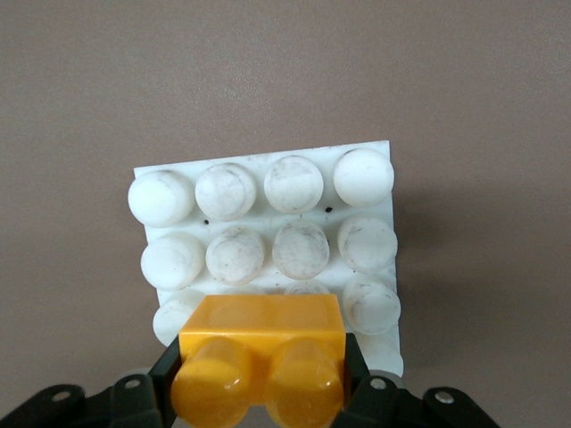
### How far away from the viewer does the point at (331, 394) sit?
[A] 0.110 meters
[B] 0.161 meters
A

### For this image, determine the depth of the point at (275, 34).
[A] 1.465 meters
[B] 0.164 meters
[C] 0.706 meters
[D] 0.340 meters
B

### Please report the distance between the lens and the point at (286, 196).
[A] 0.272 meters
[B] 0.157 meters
B

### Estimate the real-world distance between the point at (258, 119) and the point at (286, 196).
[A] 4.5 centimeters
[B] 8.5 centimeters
A

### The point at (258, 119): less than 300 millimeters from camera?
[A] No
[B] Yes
B

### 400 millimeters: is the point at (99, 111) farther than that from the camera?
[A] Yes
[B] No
B

